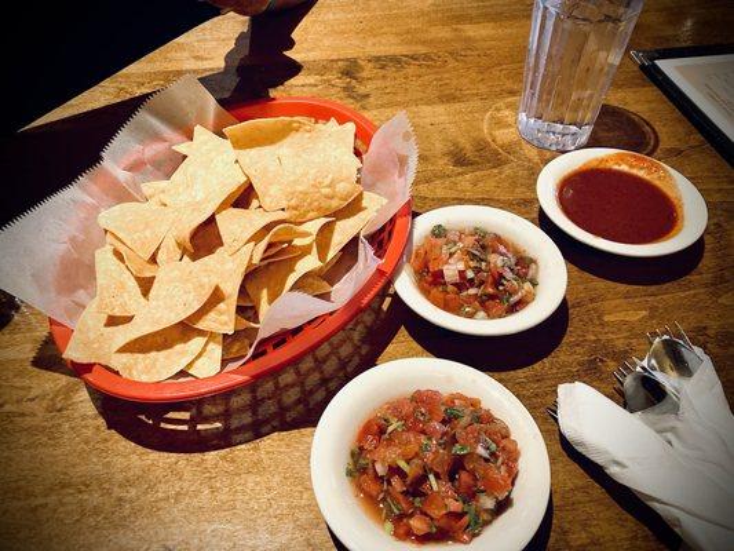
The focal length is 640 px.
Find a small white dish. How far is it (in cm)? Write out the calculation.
Pixel: (508, 232)
Opposite edges: (405, 262), (566, 278)
Size in the image = √((566 - 405)² + (278 - 262)²) = 162 px
True size ≈ 9.8 cm
Depth = focal length · true size / size in the image = 640 · 9.8 / 162 = 38.7 cm
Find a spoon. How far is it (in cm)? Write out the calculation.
Pixel: (672, 358)
Opposite edges: (650, 350), (698, 365)
Size in the image = √((698 - 650)² + (365 - 350)²) = 50 px
True size ≈ 2.8 cm
Depth = focal length · true size / size in the image = 640 · 2.8 / 50 = 35.8 cm
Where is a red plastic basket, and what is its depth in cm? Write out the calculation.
Pixel: (284, 340)
Opposite edges: (165, 401), (375, 126)
Size in the image = √((375 - 165)² + (401 - 126)²) = 346 px
True size ≈ 18.7 cm
Depth = focal length · true size / size in the image = 640 · 18.7 / 346 = 34.6 cm
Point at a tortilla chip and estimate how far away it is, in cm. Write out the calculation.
Pixel: (298, 164)
Opposite edges: (225, 132), (360, 188)
Size in the image = √((360 - 225)² + (188 - 132)²) = 146 px
True size ≈ 9.5 cm
Depth = focal length · true size / size in the image = 640 · 9.5 / 146 = 41.6 cm
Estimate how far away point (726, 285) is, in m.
0.414
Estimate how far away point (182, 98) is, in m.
0.443
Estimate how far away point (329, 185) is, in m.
0.409
